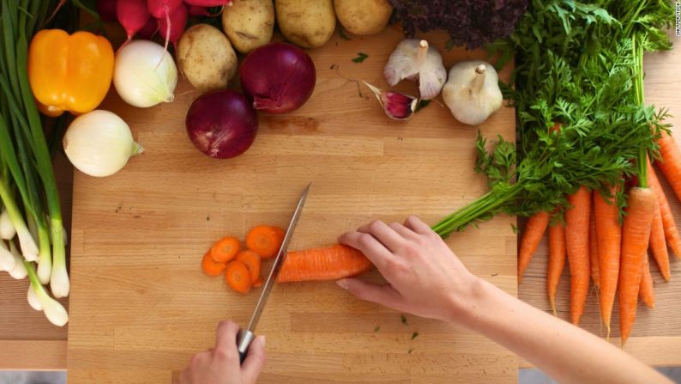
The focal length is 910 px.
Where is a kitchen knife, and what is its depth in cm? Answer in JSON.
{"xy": [269, 283], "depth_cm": 97.5}
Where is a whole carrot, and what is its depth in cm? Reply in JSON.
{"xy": [633, 254], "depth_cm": 103.9}
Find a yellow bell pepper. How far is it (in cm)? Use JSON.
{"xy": [69, 70], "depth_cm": 93.4}
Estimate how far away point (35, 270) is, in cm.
100.6
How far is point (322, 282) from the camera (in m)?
1.006
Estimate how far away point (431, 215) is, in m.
1.015
